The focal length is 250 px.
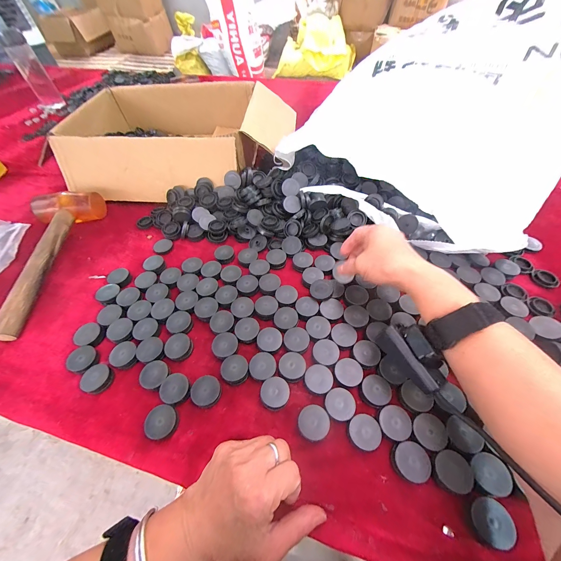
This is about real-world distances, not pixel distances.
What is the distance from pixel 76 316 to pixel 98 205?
24.4 cm

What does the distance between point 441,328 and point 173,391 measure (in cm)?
28.9

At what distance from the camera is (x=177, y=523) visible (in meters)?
0.207

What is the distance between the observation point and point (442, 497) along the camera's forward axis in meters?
0.232

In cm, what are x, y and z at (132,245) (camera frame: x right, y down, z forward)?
(-27.6, -6.5, 45.7)

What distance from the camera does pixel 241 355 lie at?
31.1 cm

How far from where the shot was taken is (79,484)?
2.805 ft

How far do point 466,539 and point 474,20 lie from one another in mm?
791

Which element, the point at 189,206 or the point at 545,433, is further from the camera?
the point at 189,206

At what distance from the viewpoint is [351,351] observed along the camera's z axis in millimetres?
307

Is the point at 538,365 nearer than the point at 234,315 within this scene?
Yes

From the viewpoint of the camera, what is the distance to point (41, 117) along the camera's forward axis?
31.28 inches

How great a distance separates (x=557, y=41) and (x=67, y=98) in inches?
53.29

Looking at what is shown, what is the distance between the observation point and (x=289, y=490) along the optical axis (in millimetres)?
204

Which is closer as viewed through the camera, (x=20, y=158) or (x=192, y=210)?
(x=192, y=210)

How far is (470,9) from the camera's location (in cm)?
48.9

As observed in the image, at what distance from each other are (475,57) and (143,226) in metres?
0.667

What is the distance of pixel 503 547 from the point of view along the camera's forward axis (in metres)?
0.203

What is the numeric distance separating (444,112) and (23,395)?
0.734 metres

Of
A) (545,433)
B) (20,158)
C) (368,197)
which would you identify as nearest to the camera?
(545,433)

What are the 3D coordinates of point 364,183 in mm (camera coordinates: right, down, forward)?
(162, -188, 476)

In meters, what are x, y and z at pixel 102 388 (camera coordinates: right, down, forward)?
(-0.217, 0.131, 0.298)

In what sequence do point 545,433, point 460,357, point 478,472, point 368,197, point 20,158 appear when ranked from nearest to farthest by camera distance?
point 545,433, point 460,357, point 478,472, point 368,197, point 20,158
